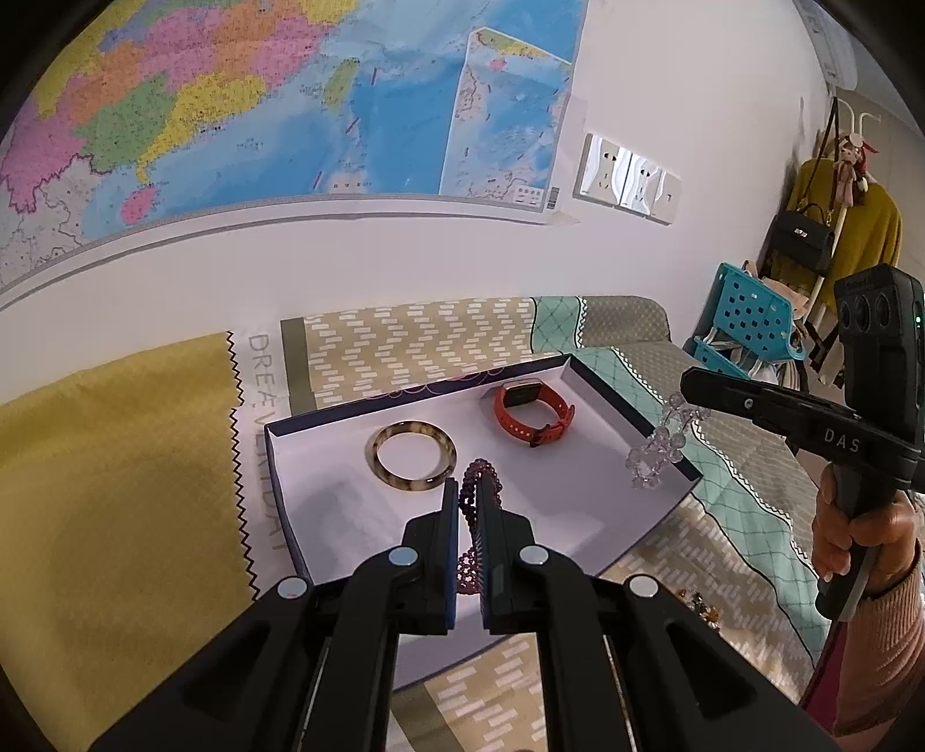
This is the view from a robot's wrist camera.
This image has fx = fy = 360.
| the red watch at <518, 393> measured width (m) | 0.067 |
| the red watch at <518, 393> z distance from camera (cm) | 31.8 |
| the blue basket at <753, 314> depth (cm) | 62.6 |
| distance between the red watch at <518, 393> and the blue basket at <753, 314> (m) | 0.746 |
